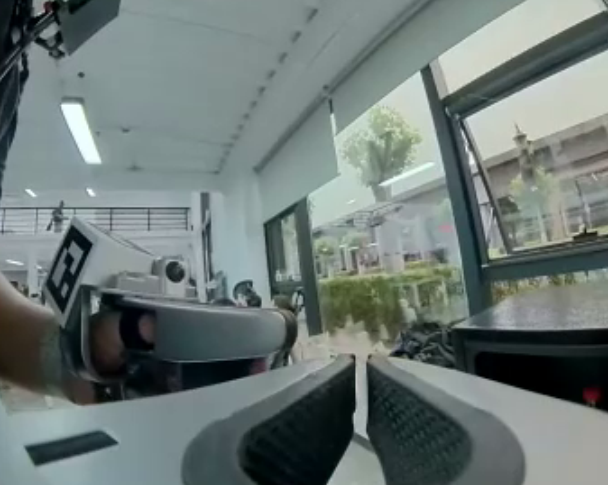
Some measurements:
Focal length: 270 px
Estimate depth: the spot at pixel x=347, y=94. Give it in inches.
69.2 inches

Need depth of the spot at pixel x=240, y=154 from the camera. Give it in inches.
127.4 inches

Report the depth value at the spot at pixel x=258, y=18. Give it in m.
1.559 metres

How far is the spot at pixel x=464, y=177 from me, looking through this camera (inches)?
43.1 inches

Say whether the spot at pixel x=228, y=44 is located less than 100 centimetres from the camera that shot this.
no

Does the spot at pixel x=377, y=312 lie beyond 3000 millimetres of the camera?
no

